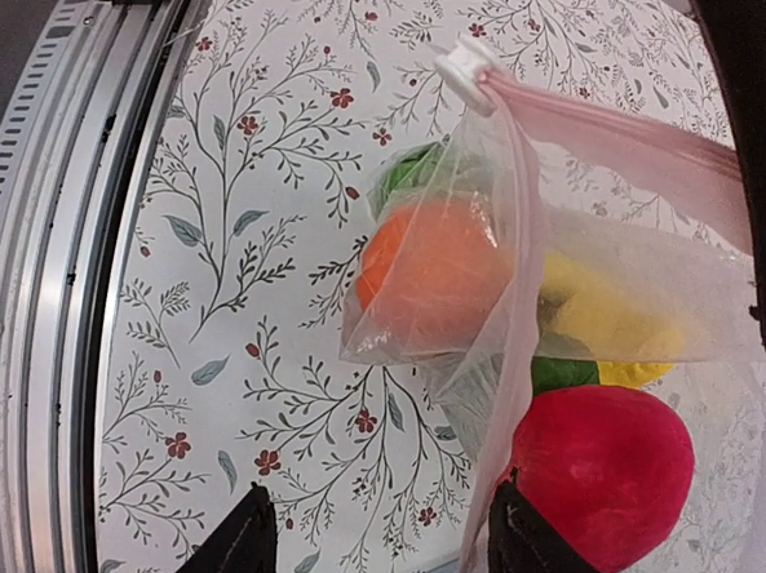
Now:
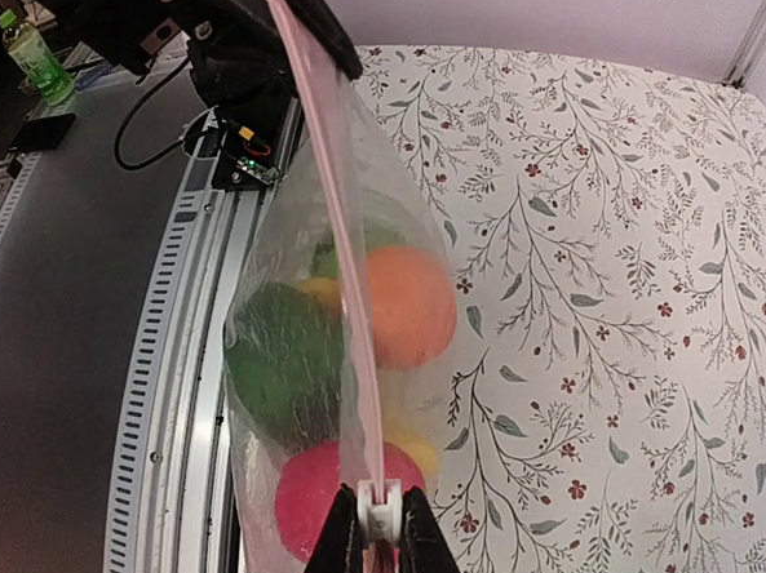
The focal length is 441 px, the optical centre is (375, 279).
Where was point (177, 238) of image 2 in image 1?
[46, 56]
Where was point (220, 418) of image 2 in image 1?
[71, 276]
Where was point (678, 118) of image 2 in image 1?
[638, 28]
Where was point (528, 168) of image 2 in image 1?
[473, 27]
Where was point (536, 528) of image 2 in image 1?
[441, 432]
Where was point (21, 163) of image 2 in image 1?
out of view
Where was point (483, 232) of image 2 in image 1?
[412, 82]
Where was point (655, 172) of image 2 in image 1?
[607, 70]
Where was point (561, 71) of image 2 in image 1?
out of view
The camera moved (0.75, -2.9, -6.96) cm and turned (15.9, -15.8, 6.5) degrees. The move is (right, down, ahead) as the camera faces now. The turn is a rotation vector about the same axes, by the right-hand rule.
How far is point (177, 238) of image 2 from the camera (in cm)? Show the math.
In image 1: (46, 56)
Lens distortion: too large to triangulate
Depth by eye ≈ 46.0 cm
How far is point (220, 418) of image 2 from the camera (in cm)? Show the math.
In image 1: (71, 276)
Lens distortion: too large to triangulate
Depth by eye ≈ 37.5 cm
